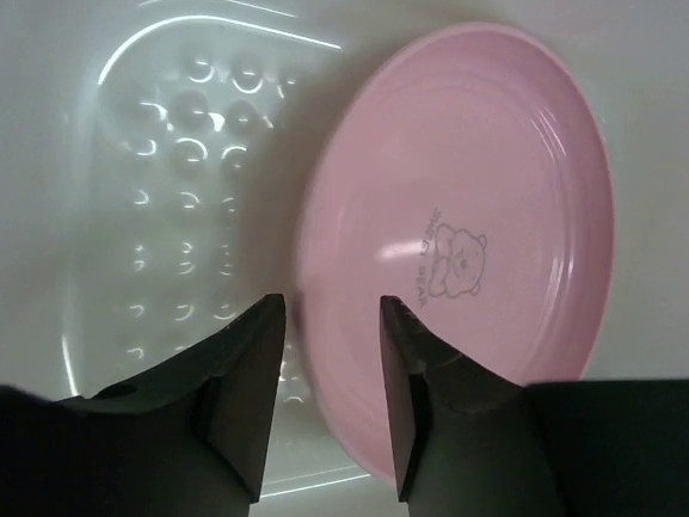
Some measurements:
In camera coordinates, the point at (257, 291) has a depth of 19.5 centimeters.
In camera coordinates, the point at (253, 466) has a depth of 9.9 centimeters.
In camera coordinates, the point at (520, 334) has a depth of 25.5 centimeters.
